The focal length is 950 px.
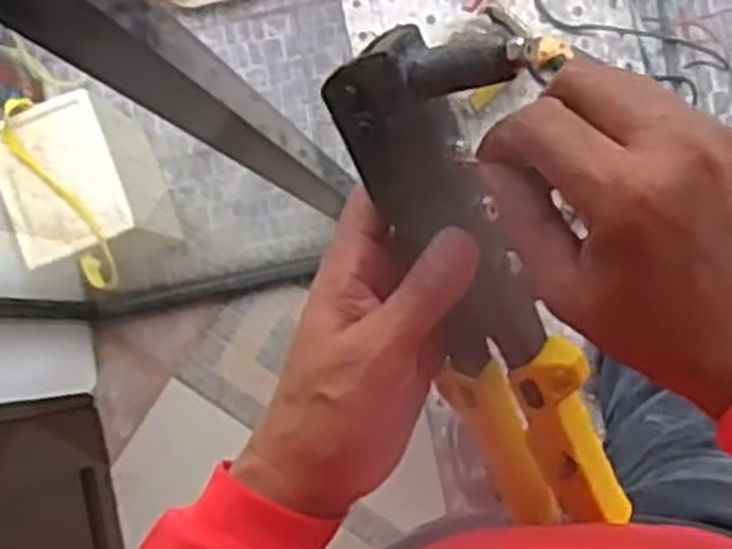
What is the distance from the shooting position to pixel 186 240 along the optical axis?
2.460 metres

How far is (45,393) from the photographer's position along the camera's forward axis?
230.4 centimetres

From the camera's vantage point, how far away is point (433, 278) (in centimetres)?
36.4

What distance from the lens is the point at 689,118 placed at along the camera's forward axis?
29.5 cm

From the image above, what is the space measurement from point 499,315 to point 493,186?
0.071 meters

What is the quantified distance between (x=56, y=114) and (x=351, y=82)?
194.4 cm

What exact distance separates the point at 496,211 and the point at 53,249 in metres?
2.041

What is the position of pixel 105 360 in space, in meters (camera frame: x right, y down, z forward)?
(-0.647, 0.214, 2.516)

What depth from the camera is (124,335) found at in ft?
8.232

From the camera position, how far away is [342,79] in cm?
35.2

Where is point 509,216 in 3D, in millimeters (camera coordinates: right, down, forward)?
(53, -21, 343)

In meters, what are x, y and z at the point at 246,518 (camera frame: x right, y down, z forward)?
(-0.043, 0.090, 0.364)

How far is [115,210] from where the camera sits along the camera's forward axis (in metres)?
2.112

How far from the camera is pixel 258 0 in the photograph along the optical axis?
2455 mm

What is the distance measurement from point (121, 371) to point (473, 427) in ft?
7.296

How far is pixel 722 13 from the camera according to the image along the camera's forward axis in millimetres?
2247
